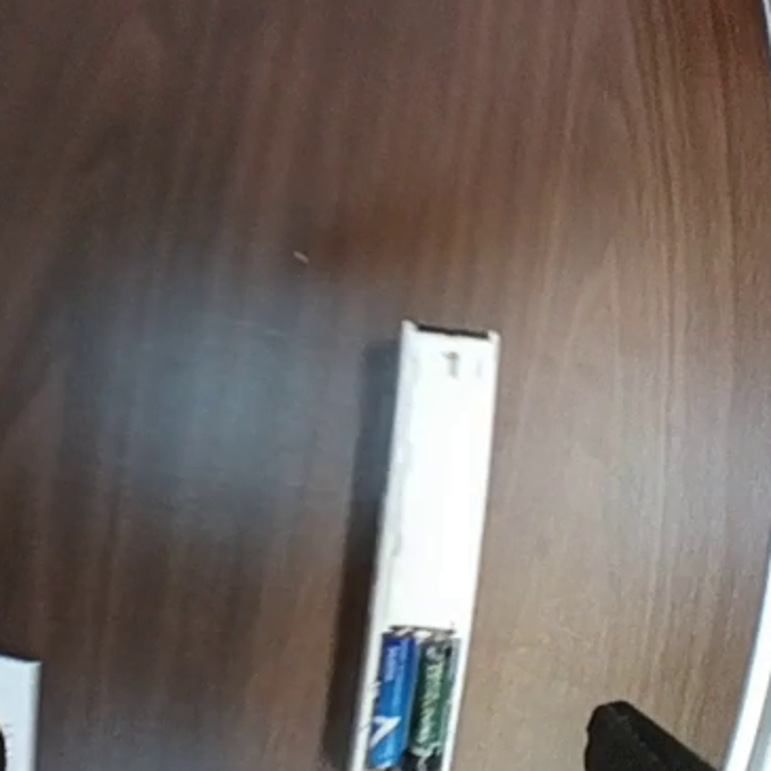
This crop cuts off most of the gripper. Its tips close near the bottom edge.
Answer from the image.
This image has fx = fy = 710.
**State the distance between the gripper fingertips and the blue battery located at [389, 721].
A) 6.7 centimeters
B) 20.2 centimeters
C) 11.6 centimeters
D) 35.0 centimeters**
C)

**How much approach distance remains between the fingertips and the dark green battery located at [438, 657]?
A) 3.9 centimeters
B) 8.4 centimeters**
B)

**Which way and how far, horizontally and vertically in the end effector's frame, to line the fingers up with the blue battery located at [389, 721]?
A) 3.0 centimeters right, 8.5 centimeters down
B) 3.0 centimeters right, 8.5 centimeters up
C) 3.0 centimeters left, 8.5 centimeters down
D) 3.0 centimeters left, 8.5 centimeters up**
A)

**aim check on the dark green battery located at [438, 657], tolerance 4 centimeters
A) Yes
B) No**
B)

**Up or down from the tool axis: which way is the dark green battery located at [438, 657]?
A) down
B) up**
A)

